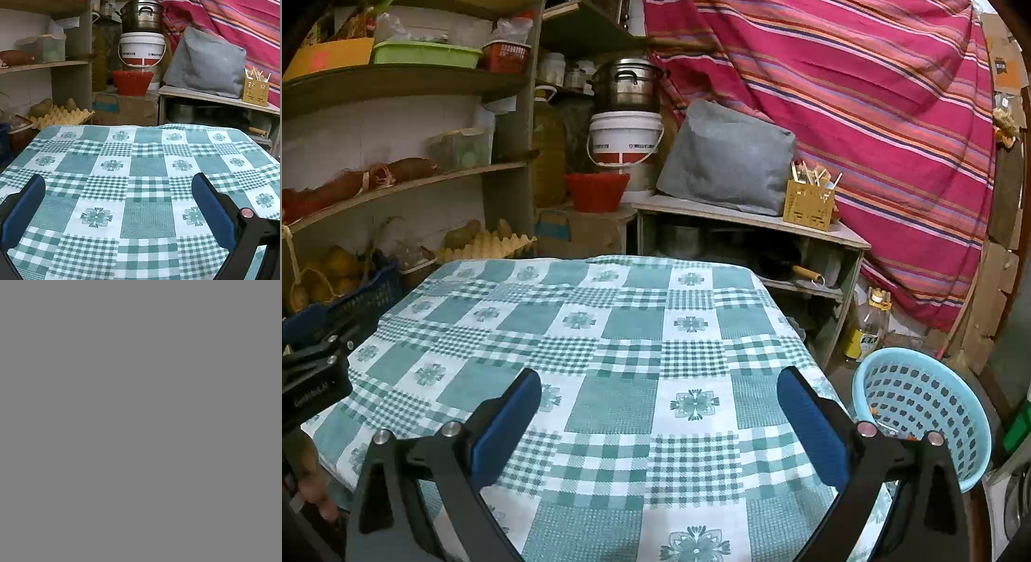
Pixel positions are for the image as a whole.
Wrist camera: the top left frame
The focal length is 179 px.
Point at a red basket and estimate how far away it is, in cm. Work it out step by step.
Position in the image: (132, 82)
Edges: (114, 83), (150, 83)
Span in the image = 150 - 114 = 36 px
True span ≈ 19.4 cm
Depth = focal length * true span / span in the image = 179 * 19.4 / 36 = 96.5 cm
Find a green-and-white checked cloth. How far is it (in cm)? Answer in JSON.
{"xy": [117, 173], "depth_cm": 36.5}
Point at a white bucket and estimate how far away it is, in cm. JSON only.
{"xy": [142, 50], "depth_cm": 102.3}
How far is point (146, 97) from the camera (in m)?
0.899
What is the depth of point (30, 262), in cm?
15.8
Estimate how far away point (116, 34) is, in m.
1.153
